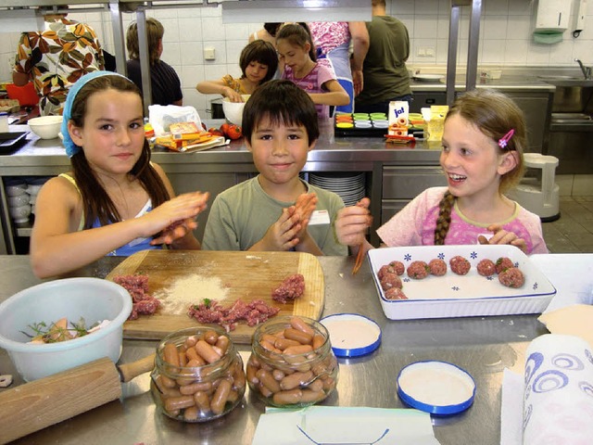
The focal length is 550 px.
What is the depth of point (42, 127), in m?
2.889
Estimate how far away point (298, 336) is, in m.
0.903
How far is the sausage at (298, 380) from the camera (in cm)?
84.7
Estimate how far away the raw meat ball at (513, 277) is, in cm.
122.0
